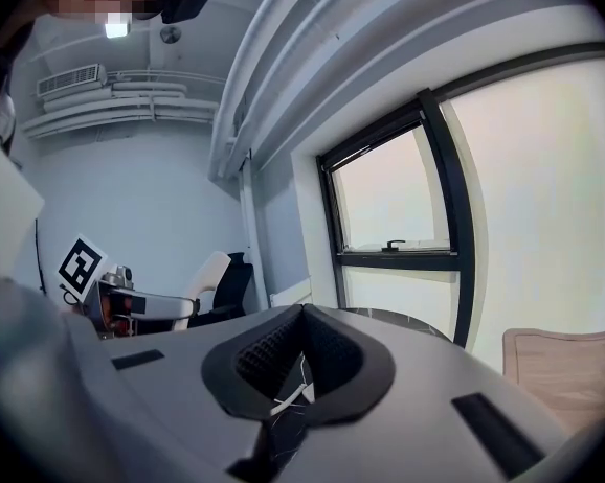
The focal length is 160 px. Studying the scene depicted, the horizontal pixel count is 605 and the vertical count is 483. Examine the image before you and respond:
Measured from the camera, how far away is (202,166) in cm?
171.1

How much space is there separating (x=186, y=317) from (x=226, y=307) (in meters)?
1.26

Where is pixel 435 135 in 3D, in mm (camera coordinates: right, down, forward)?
(654, -510, 533)

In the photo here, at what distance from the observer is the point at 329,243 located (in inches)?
51.14

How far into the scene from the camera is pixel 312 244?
1.19 meters

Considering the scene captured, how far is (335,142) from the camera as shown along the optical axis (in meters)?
1.06

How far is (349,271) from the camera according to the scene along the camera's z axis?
50.87 inches

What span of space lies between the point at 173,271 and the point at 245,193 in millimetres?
1231

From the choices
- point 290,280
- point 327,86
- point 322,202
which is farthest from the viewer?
point 290,280

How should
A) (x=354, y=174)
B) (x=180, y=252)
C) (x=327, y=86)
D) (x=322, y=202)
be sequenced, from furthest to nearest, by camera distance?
(x=180, y=252) → (x=322, y=202) → (x=354, y=174) → (x=327, y=86)

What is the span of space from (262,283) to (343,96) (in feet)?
5.51

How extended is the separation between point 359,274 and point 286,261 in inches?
25.48

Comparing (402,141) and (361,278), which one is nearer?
(402,141)

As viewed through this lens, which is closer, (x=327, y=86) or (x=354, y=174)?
(x=327, y=86)

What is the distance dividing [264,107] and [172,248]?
1738 mm

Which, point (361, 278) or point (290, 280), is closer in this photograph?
point (361, 278)

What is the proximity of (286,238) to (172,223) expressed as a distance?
4.564ft

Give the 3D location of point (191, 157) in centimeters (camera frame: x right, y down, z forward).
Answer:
(-143.3, -105.2, 162.4)

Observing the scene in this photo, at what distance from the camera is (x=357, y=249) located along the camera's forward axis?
1202mm

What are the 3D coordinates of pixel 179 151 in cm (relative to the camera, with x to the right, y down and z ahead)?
(-157.7, -112.3, 154.0)

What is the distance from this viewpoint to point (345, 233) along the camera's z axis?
1268 millimetres

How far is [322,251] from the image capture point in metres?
1.25

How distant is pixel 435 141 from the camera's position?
552 millimetres
